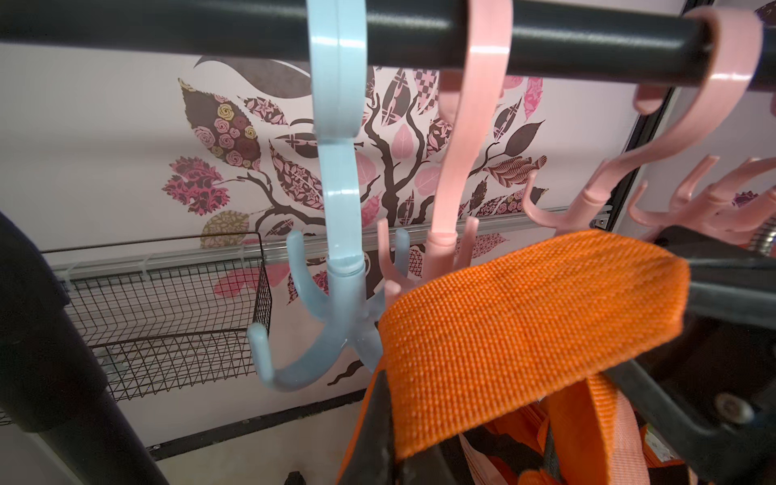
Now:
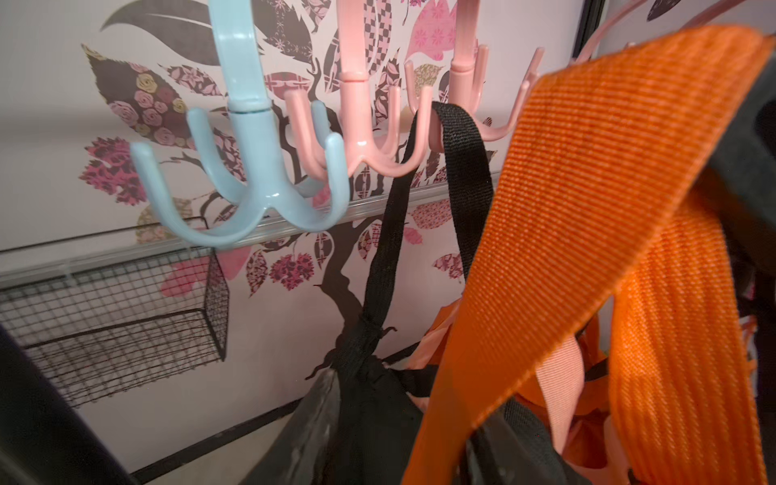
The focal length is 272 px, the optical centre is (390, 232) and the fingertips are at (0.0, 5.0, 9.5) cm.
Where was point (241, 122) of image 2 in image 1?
[339, 281]
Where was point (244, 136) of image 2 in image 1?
[336, 289]
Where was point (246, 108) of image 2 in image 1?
[345, 271]
